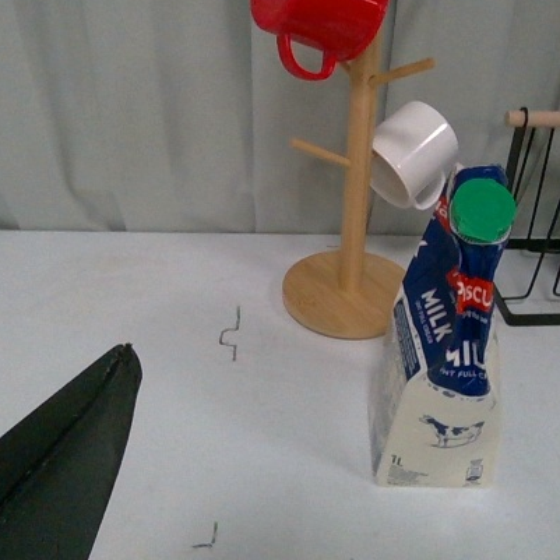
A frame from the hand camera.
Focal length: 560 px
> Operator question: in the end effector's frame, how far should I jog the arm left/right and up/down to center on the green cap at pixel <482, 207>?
right 3.1 in, down 2.1 in
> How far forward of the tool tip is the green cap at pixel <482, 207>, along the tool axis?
approximately 6.4 in
